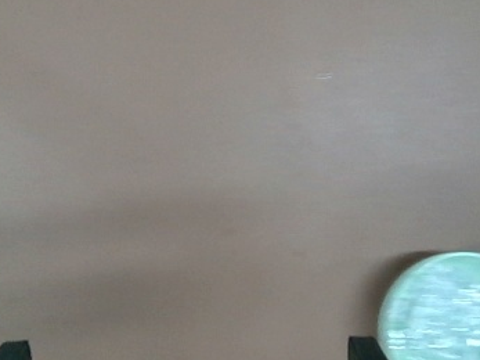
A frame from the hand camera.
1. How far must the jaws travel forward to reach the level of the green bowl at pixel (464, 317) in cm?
30.0
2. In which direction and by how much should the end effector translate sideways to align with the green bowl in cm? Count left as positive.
-22.8
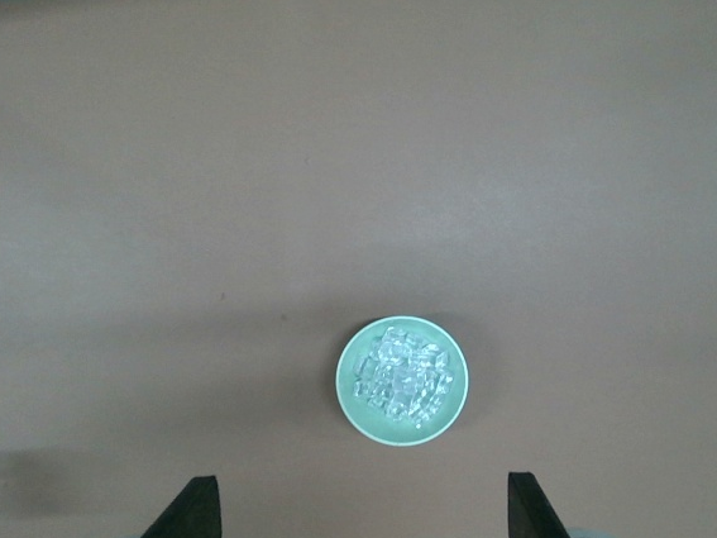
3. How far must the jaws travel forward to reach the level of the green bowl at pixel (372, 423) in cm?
34.0
